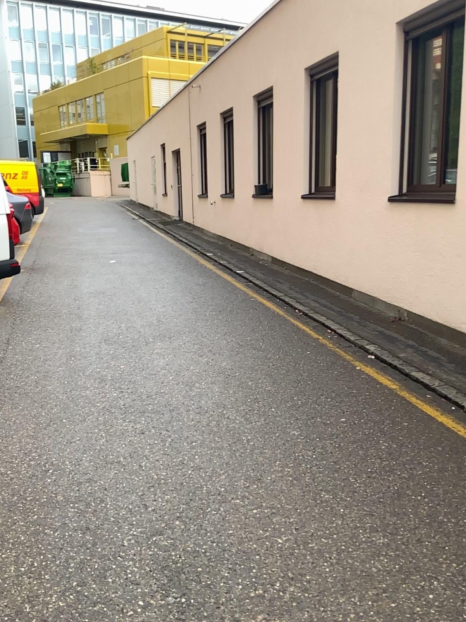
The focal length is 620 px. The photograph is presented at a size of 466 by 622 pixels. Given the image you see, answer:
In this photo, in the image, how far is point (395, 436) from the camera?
12.4ft

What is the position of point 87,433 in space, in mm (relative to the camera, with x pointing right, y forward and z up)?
(-877, 3717, -737)

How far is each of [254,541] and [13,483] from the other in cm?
127

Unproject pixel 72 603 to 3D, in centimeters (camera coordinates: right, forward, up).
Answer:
(-58, 225, -107)

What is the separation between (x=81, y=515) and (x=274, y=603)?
3.33 feet

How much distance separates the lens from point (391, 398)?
175 inches

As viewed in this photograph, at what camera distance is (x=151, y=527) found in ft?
9.02

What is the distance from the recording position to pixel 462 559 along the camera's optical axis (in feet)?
8.44

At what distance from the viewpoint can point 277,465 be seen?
3368 millimetres

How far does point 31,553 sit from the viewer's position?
2527mm

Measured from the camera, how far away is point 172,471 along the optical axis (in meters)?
3.27

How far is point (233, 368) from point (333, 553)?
2.47 meters

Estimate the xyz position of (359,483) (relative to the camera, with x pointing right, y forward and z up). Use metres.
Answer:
(0.65, 3.20, -0.88)

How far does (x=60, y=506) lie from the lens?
2887 millimetres

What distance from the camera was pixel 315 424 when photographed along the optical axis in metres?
3.93
